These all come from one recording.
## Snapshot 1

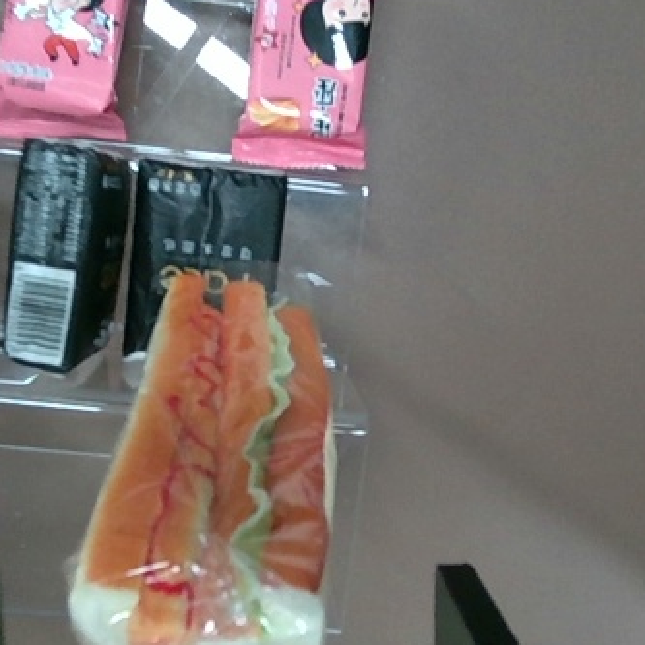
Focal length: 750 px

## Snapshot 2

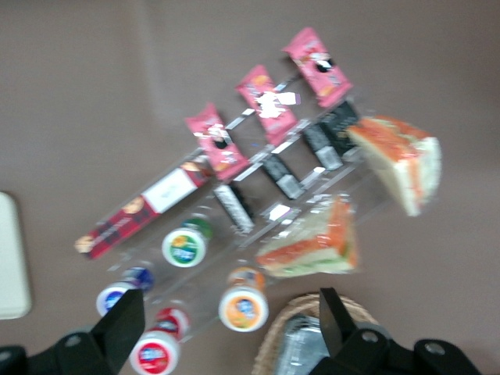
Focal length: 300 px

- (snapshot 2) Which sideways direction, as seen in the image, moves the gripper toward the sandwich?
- Right.
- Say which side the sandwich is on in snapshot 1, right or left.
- Left.
